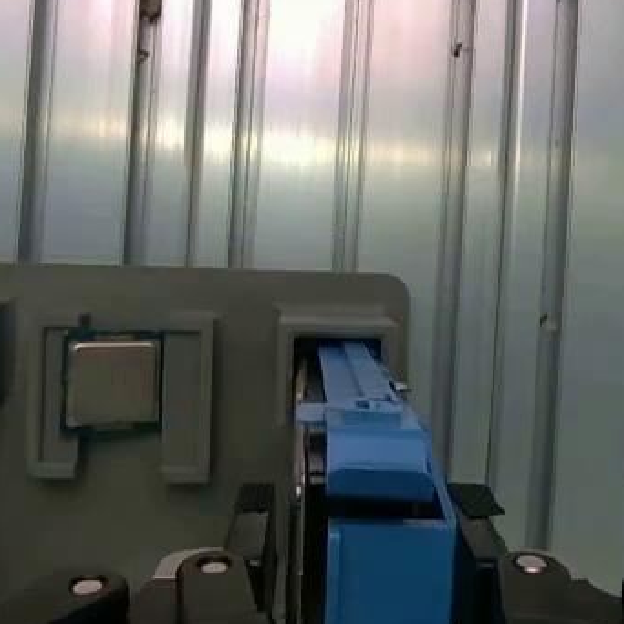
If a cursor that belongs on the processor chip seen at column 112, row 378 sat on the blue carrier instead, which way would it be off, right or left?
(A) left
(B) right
B
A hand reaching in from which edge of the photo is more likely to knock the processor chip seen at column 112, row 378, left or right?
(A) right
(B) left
B
